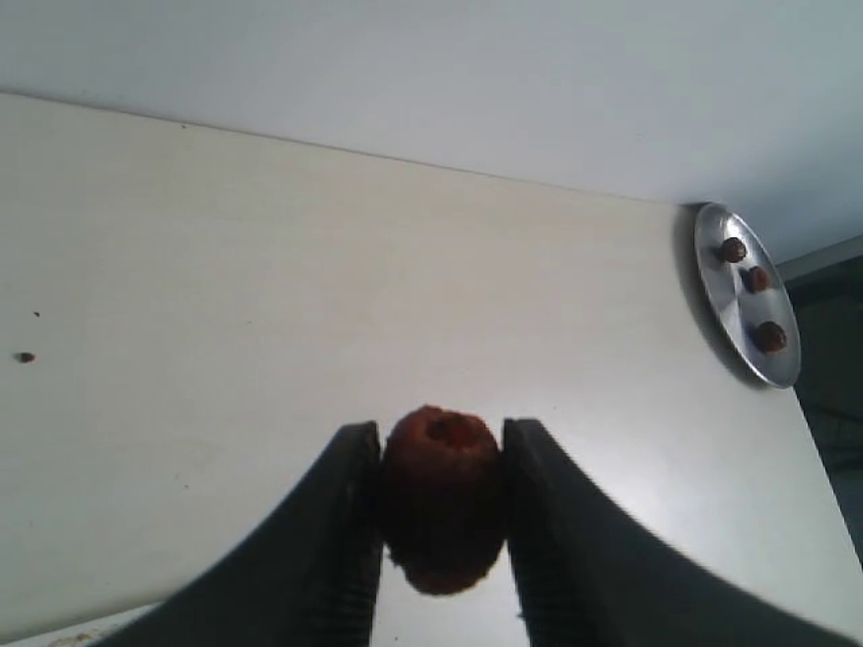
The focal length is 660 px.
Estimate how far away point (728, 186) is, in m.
0.676
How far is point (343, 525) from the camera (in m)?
0.084
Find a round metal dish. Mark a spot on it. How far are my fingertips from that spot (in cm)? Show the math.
Where the fingertips would meet: at (438, 470), depth ≈ 12.0 cm
Round metal dish: at (742, 309), depth ≈ 70.2 cm
Forward = object depth - fingertip depth = 70.2 - 12.0 = 58.2 cm
Right of the fingertips ≈ 32.7 cm
Down from the fingertips ≈ -1.5 cm
Straight-line distance = sqrt(forward^2 + right^2 + down^2) = sqrt(58.2^2 + 32.7^2 + (-1.5)^2) = 66.8 cm
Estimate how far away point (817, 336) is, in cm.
247.4
